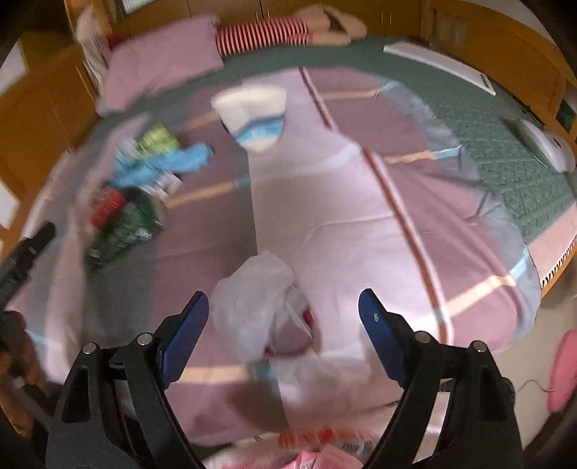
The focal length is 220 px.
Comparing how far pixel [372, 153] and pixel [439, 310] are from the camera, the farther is pixel [372, 153].
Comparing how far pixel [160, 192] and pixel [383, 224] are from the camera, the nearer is pixel [383, 224].
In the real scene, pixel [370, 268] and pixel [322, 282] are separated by 4.6 centimetres, point to point.
